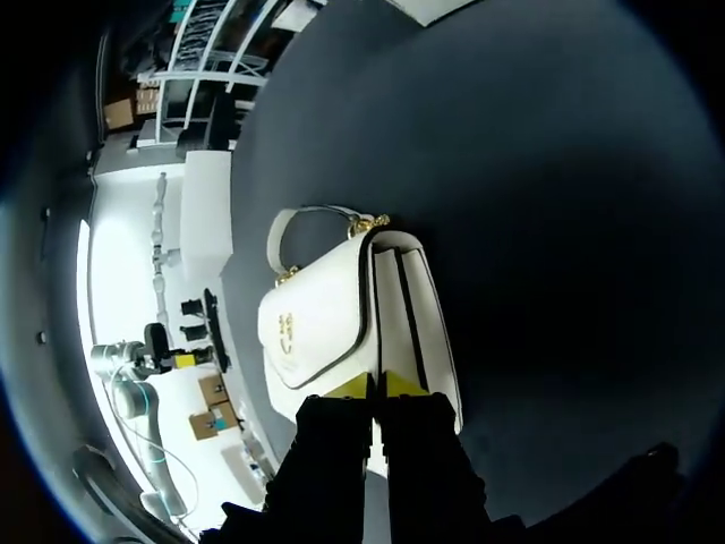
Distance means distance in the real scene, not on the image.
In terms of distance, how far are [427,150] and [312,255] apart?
15.9cm

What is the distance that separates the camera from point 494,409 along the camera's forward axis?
0.399 feet

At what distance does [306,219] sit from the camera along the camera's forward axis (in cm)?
24.8

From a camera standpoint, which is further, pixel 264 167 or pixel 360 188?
pixel 264 167

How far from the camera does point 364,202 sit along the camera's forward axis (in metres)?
0.182

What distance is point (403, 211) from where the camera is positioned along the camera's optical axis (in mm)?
157

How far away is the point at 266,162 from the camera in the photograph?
1.081 ft

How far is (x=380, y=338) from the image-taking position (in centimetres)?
11.0

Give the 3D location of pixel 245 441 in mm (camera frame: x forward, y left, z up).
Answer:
(2060, 1532, -1879)

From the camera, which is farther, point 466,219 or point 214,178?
point 214,178

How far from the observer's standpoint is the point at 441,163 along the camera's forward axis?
0.131 metres

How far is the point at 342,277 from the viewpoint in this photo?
0.127 metres

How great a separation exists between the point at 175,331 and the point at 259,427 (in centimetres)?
191.4

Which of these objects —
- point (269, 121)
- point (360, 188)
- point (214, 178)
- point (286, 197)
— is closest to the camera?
point (360, 188)

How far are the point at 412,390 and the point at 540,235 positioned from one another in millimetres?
95

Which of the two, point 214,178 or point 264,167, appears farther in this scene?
point 214,178

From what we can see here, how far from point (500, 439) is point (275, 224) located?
1.069ft

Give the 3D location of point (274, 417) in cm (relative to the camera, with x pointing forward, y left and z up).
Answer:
(48.8, 24.8, -33.5)

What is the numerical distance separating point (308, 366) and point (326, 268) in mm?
67

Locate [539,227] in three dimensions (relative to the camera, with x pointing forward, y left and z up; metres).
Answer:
(0.097, -0.082, 0.027)

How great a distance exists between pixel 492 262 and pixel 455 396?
0.275ft

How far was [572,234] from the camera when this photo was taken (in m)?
0.085

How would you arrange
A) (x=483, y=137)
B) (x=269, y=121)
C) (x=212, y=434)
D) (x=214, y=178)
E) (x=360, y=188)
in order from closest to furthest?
(x=483, y=137), (x=360, y=188), (x=269, y=121), (x=214, y=178), (x=212, y=434)
